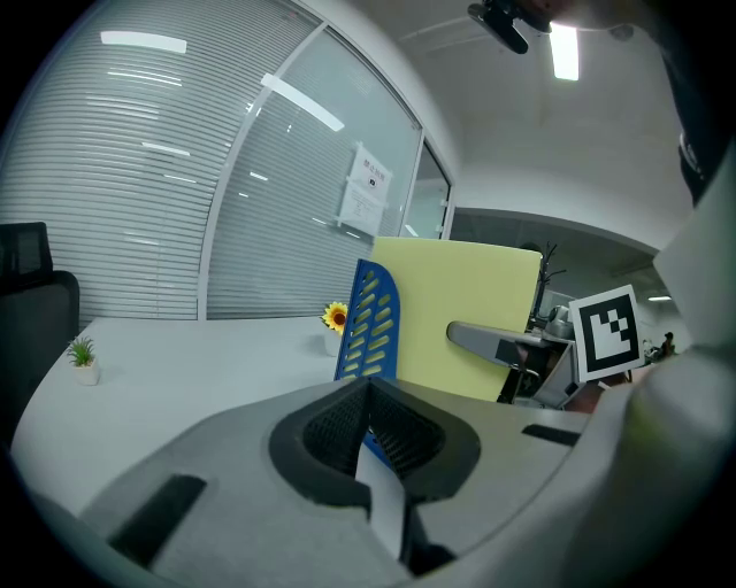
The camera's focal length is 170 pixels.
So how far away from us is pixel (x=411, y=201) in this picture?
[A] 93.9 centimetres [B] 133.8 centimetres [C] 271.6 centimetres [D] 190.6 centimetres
[B]
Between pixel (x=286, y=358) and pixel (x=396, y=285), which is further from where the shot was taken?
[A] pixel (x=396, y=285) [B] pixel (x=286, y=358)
[B]
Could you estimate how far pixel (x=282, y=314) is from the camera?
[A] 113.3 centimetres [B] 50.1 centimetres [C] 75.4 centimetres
[C]
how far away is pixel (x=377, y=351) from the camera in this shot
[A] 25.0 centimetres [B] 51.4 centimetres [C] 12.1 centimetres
[A]
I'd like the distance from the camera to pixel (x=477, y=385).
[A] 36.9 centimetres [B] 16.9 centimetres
[B]
